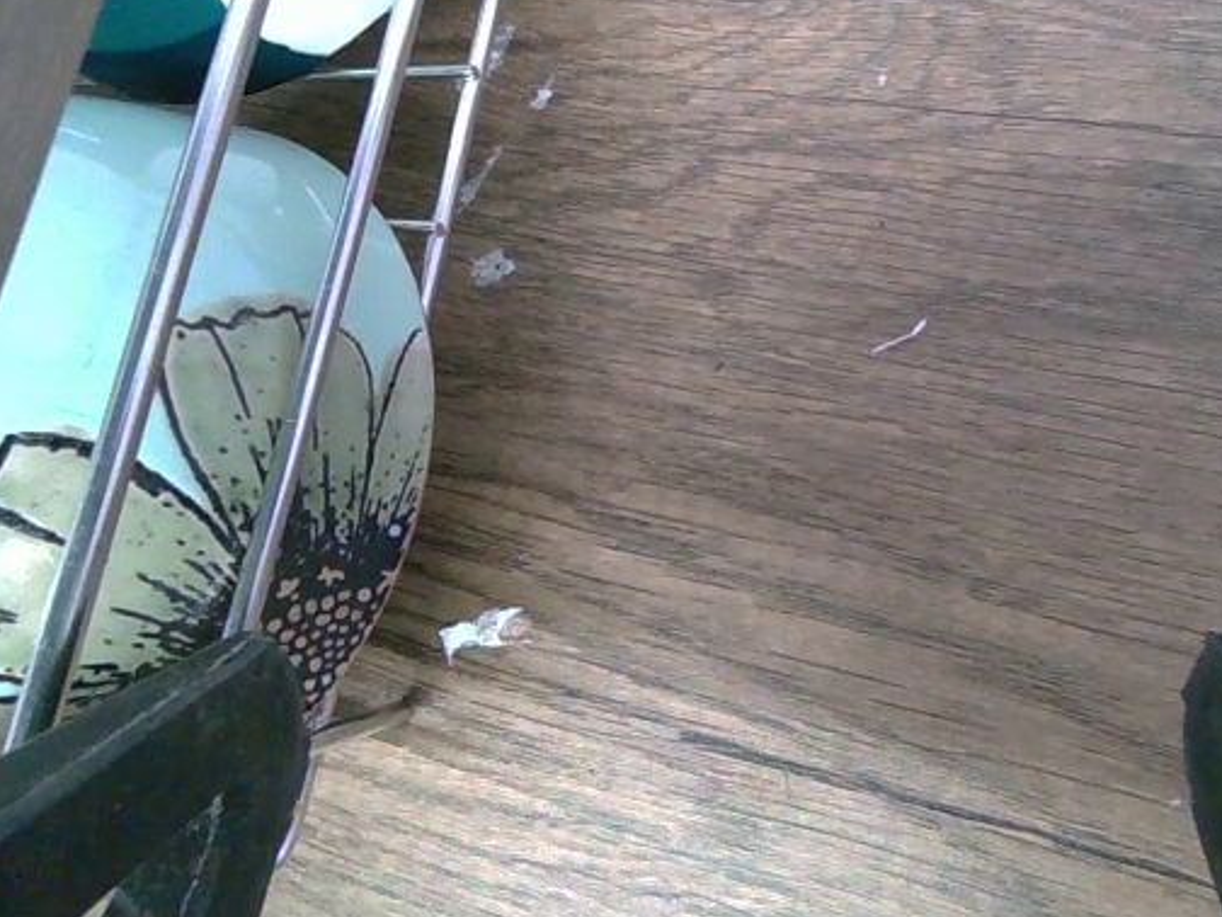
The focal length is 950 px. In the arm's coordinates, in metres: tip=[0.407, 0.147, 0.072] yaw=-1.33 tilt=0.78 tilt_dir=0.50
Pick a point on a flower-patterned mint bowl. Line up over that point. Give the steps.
Flower-patterned mint bowl: at (40, 389)
Where the gripper would land: (828, 683)
Error right in the picture: about -0.078 m
Error up in the picture: about 0.031 m
Picture right, in the arm's axes = (cos(yaw), sin(yaw)) = (cos(-1.33), sin(-1.33)) = (0.238, -0.971)
Picture up, in the arm's axes = (-sin(yaw), cos(yaw)) = (0.971, 0.238)
Move = error right * picture right + error up * picture up = -0.078 * (0.238, -0.971) + 0.031 * (0.971, 0.238) = (0.012, 0.083) m
Target = tip + move = (0.407, 0.147) + (0.012, 0.083) = (0.419, 0.230) m
Distance to move = sqrt(0.012^2 + 0.083^2) = 0.084 m
Lined up to begin with (within 0.02 m)? 0.084 >= 0.02, so no
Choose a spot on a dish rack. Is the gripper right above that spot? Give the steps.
Dish rack: at (66, 619)
Where the gripper would land: (828, 683)
Error right in the picture: about -0.059 m
Error up in the picture: about 0.006 m
Picture right, in the arm's axes = (cos(yaw), sin(yaw)) = (cos(-1.33), sin(-1.33)) = (0.238, -0.971)
Picture up, in the arm's axes = (-sin(yaw), cos(yaw)) = (0.971, 0.238)
Move = error right * picture right + error up * picture up = -0.059 * (0.238, -0.971) + 0.006 * (0.971, 0.238) = (-0.008, 0.059) m
Target = tip + move = (0.407, 0.147) + (-0.008, 0.059) = (0.399, 0.206) m
Distance to move = sqrt((-0.008)^2 + 0.059^2) = 0.060 m
Lined up (within 0.02 m)? 0.060 >= 0.02, so no
